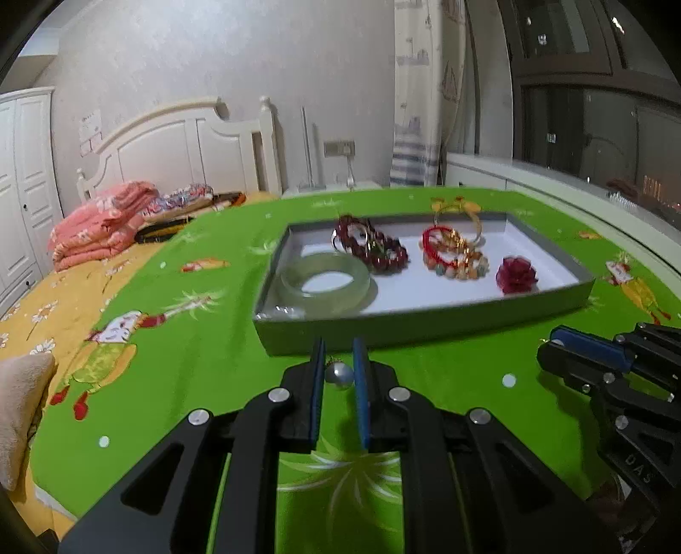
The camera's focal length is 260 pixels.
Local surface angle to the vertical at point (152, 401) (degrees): 90
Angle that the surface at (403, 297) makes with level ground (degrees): 0
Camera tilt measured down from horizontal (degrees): 31
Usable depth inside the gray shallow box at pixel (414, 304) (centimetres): 2.9
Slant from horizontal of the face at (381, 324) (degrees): 89
